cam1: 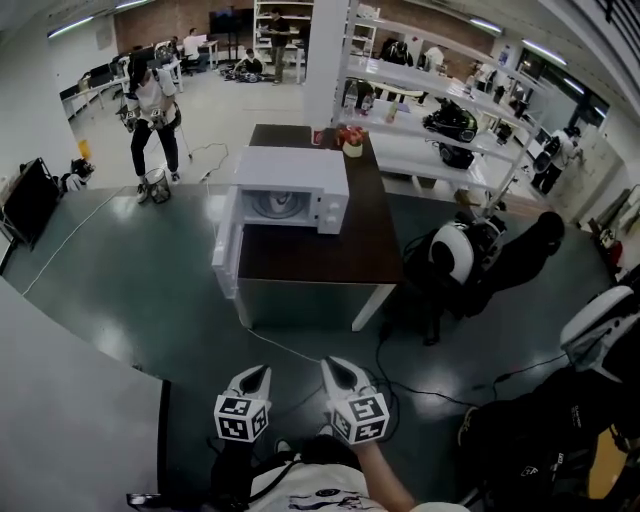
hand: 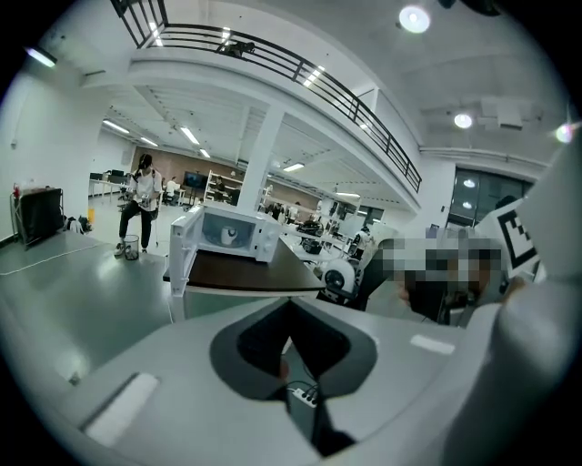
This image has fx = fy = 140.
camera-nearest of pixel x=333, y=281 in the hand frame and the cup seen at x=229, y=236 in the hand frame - The cup seen at x=229, y=236 in the hand frame
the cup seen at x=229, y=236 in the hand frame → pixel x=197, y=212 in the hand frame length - 0.27 metres
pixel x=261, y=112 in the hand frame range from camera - 1.90 metres
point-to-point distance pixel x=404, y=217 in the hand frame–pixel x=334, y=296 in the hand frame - 4.95 metres
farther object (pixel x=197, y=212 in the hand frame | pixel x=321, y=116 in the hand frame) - Pixel x=321, y=116 in the hand frame
